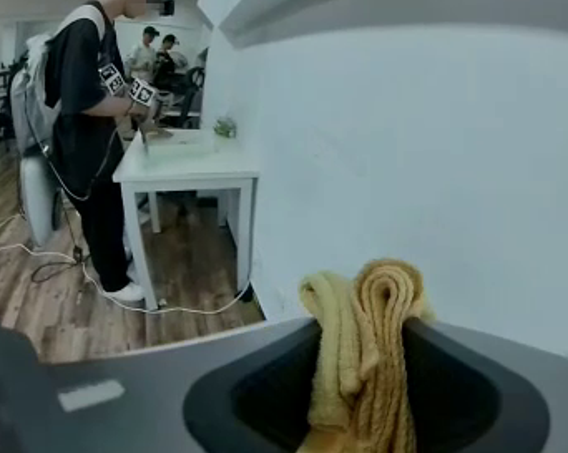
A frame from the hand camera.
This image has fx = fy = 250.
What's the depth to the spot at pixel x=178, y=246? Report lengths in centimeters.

Around 187.5 cm

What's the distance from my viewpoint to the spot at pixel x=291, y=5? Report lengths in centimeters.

Around 81.2 cm

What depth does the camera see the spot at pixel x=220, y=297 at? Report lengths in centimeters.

Around 149.1 cm

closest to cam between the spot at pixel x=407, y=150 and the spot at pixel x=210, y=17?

The spot at pixel x=407, y=150

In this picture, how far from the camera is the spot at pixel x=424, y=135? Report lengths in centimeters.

Around 33.0 cm

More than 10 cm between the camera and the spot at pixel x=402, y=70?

Yes

